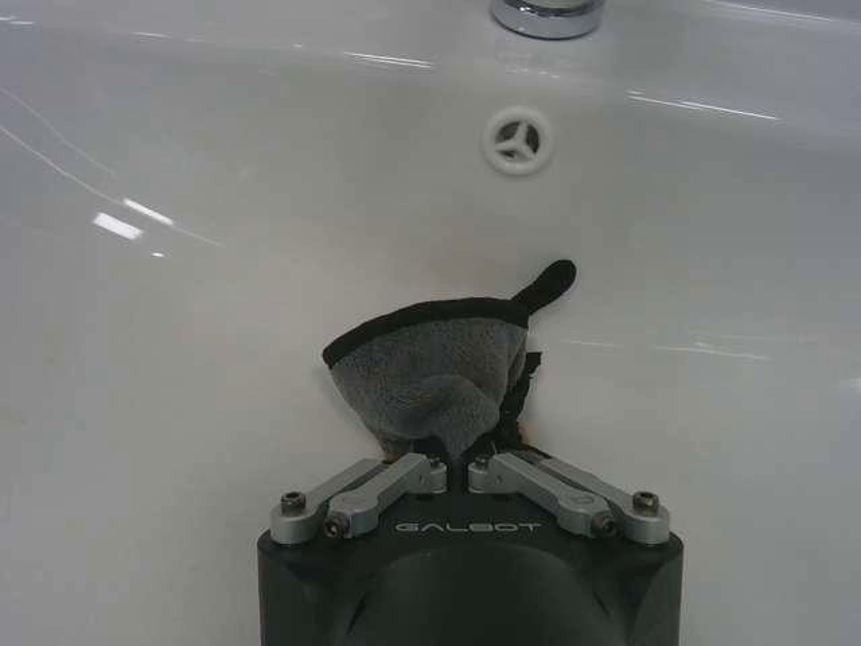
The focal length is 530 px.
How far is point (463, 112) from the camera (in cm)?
20.9
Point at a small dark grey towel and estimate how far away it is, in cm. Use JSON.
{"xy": [425, 370], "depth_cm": 19.6}
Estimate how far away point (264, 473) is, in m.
0.225
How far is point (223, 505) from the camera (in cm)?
21.7
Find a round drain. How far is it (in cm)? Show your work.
Position in the image: (518, 140)
Edges: (483, 140), (552, 140)
Span in pixels = 552 - 483 = 69 px
Physical span ≈ 2.7 cm
Distance from the camera = focal length · physical span / span in pixels = 530 · 2.7 / 69 = 20.7 cm
